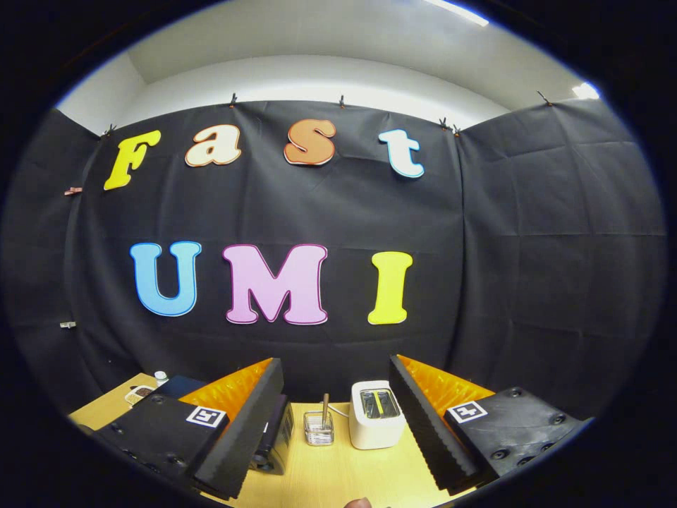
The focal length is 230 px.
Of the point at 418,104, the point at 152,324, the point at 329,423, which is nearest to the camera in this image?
the point at 329,423

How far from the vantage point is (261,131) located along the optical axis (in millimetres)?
802

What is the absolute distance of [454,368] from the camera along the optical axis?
2.927 feet

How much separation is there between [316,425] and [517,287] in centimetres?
90.4

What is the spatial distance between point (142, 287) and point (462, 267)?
1406mm

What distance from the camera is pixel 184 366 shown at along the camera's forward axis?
688mm

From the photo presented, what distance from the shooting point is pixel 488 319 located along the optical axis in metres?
0.810

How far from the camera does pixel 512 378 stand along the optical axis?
61.3cm

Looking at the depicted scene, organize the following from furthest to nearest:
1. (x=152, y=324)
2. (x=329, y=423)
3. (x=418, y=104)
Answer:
(x=418, y=104)
(x=152, y=324)
(x=329, y=423)

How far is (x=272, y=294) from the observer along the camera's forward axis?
0.790 meters

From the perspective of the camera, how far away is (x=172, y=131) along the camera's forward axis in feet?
2.354

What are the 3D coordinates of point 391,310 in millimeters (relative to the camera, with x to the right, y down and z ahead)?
(213, 258, 880)

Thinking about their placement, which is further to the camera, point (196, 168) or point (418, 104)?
point (418, 104)

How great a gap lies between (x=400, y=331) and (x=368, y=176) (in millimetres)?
747

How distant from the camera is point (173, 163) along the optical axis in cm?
72.8

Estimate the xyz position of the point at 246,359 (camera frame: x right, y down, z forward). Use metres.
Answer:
(-0.357, 0.464, 0.755)

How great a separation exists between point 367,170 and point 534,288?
2.841ft

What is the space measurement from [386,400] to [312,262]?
57.2 centimetres

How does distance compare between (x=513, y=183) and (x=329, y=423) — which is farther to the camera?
(x=513, y=183)

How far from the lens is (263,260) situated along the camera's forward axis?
30.93 inches

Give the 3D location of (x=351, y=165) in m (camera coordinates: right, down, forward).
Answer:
(0.053, -0.412, 0.874)

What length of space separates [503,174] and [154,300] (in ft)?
5.237

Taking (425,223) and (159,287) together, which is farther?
(425,223)
